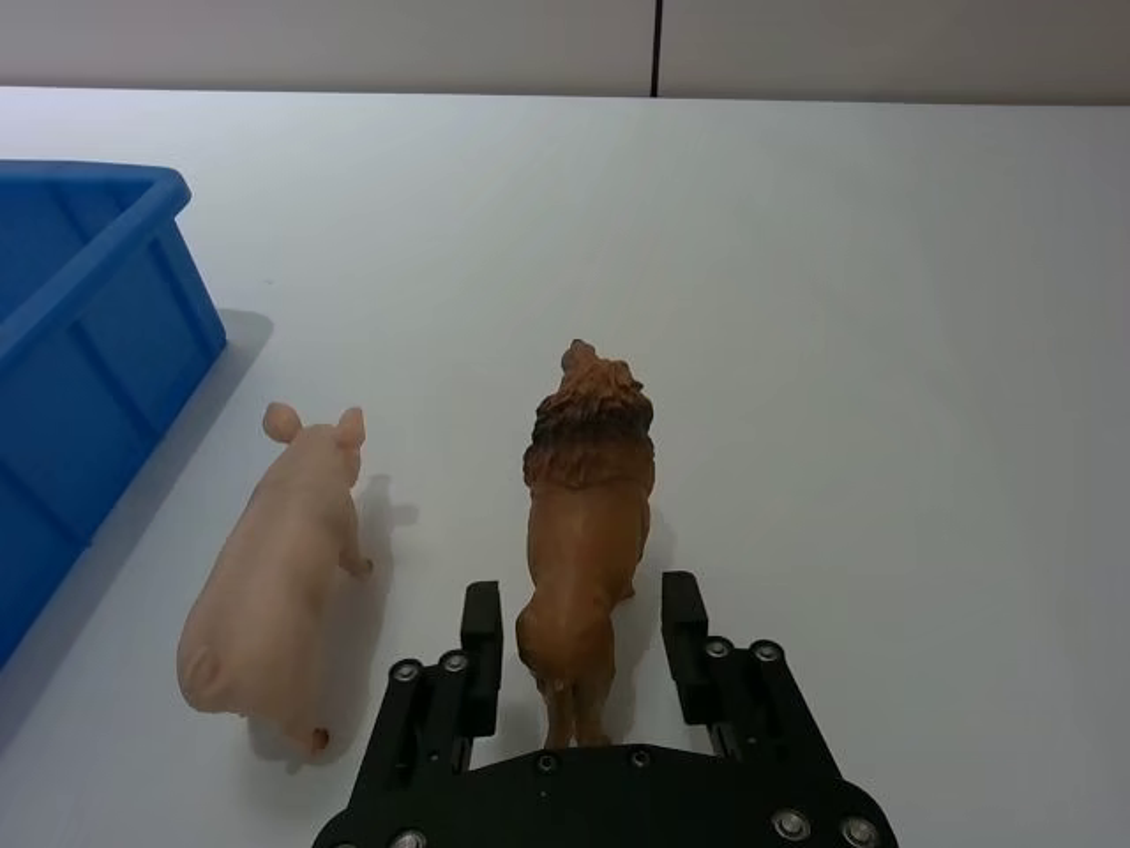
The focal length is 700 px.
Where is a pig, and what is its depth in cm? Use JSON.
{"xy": [285, 567], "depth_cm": 17.0}
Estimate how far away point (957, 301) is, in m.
0.290
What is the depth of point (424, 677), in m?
0.143
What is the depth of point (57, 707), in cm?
19.1
